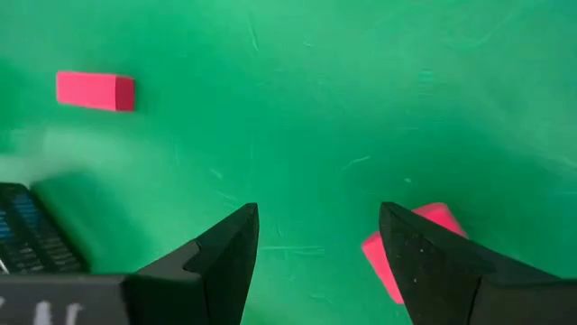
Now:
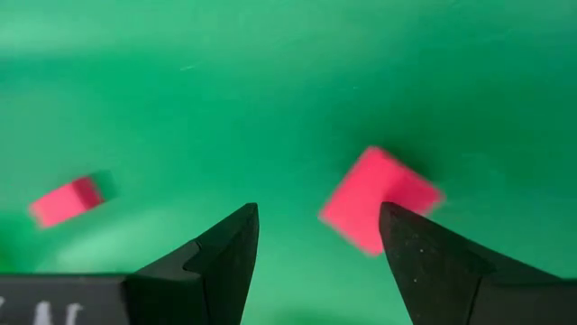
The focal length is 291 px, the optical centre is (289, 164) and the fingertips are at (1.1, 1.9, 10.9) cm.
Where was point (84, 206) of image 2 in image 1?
[111, 105]
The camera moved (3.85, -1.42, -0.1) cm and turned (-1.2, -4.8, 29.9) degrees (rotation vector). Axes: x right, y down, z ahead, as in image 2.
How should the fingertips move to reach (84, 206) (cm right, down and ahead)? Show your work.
In image 1: (111, 105)
Lens distortion: small
Without the rotation = (111, 105) rotated by (1.2, 4.8, -29.9) degrees = (135, 188)
Shift in x = 135 - 84 = 51 px
Pixels from centre = 135 - 289 = -154 px
Depth = (focal length × move right - pixels from centre × move ahead) / shift = (291 × 3.85 - (-154) × (-0.1)) / 51 = (1120.35 - 15.4) / 51 = 1104.95 / 51 = 21.7 cm
Right of the camera ≈ -15.5 cm
Down from the camera ≈ 3.1 cm
From the fingertips = (right, down, depth) - fingertips = (-15.5, 3.1, 21.7) - (1.1, 1.9, 10.9) = (-16.6, 1.2, 10.8) cm
If I closed now, would that point be between the fingertips? no
